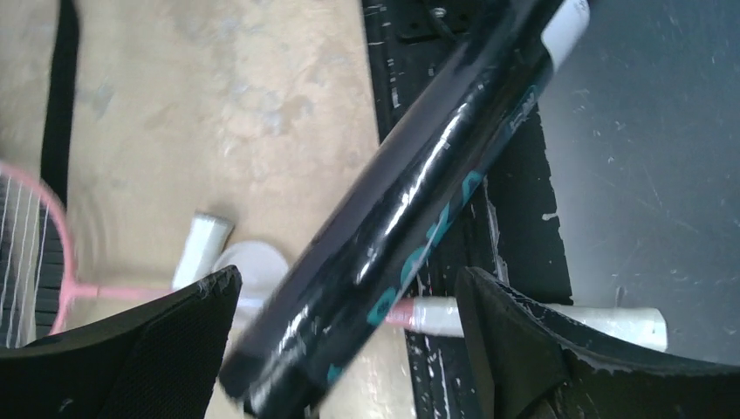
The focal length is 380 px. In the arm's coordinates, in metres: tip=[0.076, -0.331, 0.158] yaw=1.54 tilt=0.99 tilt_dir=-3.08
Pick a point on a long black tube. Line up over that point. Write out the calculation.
Long black tube: pixel (350, 275)
Where the gripper would land: (376, 274)
Offset right in the picture ≈ -0.015 m
Offset up in the picture ≈ 0.000 m
Picture right, in the arm's axes = (cos(yaw), sin(yaw)) = (cos(1.54), sin(1.54)) = (0.031, 1.000)
Picture up, in the arm's axes = (-sin(yaw), cos(yaw)) = (-1.000, 0.031)
Move = offset right * picture right + offset up * picture up = -0.015 * (0.031, 1.000) + 0.000 * (-1.000, 0.031) = (0.000, -0.015) m
New position = tip + move = (0.076, -0.331) + (0.000, -0.015) = (0.076, -0.346) m
Distance to move = sqrt(0.000^2 + (-0.015)^2) = 0.015 m
Lined up before moving (within 0.02 m)? 0.015 < 0.02, so yes
